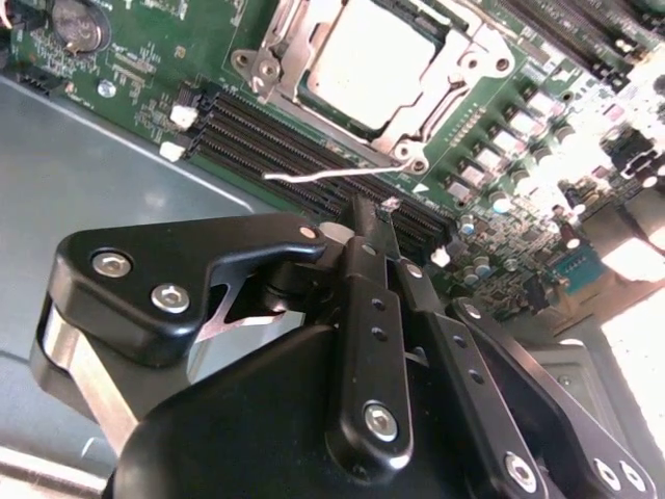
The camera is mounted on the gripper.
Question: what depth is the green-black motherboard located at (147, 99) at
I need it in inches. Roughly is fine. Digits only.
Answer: 8

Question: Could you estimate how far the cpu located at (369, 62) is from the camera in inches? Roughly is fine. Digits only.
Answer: 6

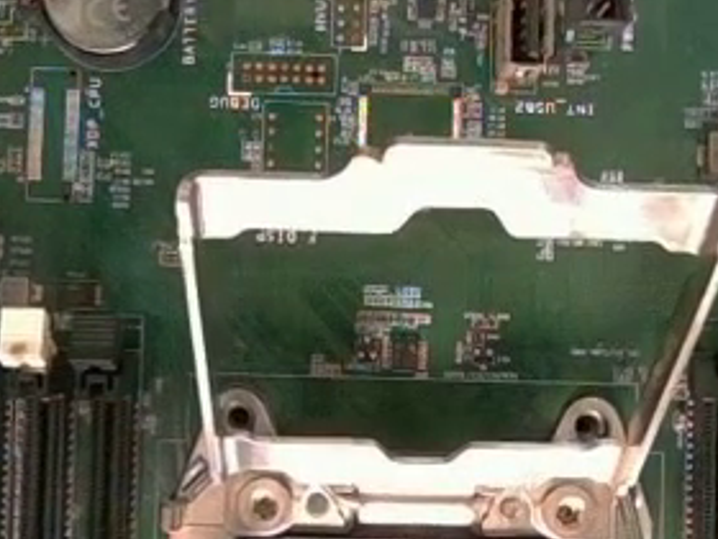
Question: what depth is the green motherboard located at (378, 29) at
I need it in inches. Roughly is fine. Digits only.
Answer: 6

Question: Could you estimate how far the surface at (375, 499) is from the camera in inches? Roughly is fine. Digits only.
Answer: 6

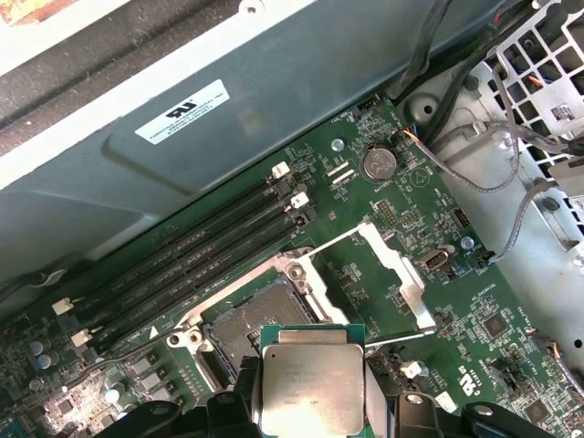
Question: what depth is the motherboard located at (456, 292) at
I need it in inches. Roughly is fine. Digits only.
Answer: 9

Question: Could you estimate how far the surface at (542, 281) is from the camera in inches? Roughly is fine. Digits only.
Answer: 9

